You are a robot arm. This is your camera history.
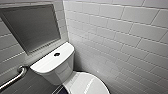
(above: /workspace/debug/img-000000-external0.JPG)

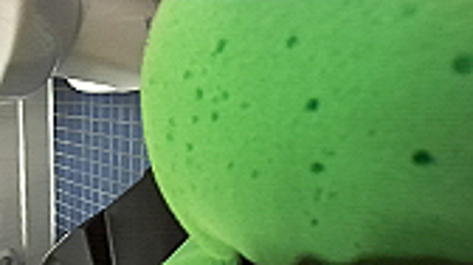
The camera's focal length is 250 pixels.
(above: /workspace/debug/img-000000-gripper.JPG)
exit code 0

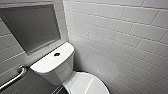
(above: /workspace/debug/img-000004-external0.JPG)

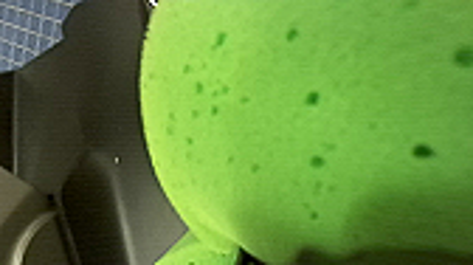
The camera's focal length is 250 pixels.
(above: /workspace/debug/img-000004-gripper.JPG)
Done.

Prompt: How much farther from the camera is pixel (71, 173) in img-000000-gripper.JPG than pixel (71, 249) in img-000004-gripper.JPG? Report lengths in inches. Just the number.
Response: 28

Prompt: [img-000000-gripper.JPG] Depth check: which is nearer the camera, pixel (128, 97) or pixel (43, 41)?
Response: pixel (43, 41)

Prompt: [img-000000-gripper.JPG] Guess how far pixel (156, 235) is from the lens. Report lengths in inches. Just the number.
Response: 16

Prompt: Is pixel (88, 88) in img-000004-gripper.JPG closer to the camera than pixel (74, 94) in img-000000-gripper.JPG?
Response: Yes

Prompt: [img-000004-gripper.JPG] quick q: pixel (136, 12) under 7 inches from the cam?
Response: No

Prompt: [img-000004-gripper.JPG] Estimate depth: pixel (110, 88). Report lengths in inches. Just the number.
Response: 11

